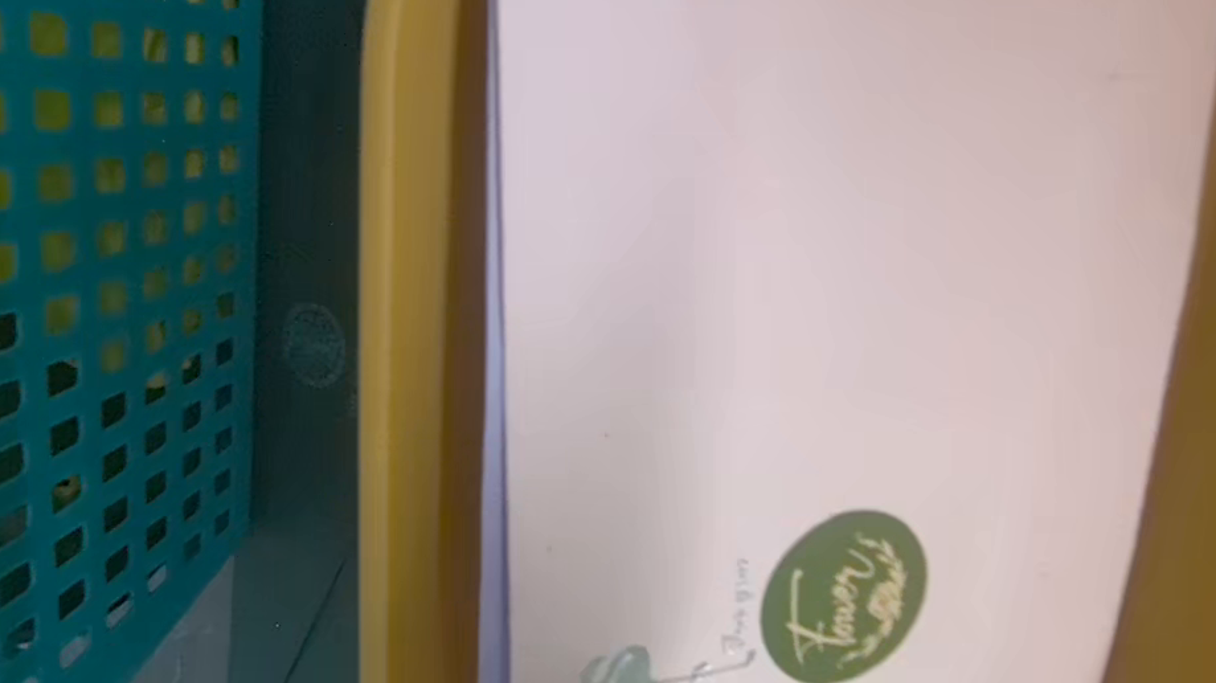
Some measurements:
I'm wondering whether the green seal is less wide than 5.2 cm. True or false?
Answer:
true
